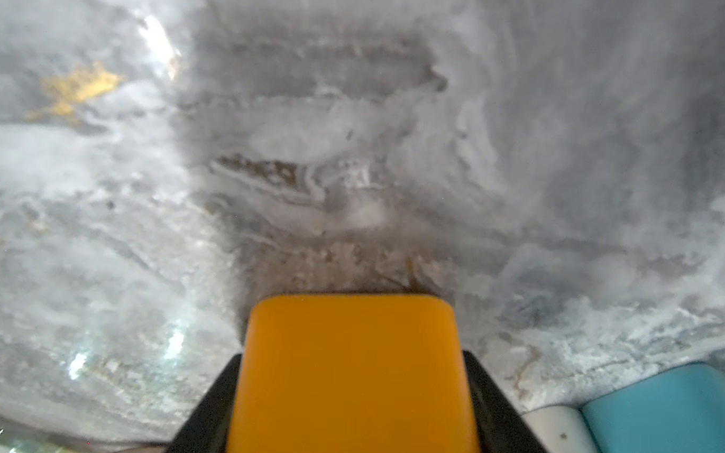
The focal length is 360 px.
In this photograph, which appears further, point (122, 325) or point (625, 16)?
point (122, 325)

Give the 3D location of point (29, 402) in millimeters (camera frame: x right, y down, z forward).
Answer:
(-102, 50, 113)

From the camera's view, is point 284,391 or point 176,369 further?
point 176,369

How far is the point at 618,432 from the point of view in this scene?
0.493ft

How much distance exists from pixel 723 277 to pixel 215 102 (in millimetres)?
127

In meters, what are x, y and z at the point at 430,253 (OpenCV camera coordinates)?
(0.015, 0.005, 0.078)

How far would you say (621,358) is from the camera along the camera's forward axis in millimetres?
129

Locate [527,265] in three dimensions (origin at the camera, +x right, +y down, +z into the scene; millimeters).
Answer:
(38, 8, 84)

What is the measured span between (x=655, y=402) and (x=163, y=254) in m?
0.173

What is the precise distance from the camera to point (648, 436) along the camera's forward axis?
143 mm

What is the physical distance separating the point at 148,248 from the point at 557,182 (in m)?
0.078

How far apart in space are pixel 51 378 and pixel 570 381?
168mm

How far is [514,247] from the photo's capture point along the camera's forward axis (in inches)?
3.11

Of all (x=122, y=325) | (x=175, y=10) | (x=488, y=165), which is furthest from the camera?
(x=122, y=325)

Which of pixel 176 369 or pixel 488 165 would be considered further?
pixel 176 369

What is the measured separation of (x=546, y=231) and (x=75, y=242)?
92 mm

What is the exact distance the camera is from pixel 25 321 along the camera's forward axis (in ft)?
0.270

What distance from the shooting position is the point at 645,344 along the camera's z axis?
122 mm

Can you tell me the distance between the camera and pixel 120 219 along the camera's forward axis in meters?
0.063

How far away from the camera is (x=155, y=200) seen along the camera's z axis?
2.36 inches

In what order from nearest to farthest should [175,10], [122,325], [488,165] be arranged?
[175,10], [488,165], [122,325]

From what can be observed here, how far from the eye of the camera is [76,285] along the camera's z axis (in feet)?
0.245
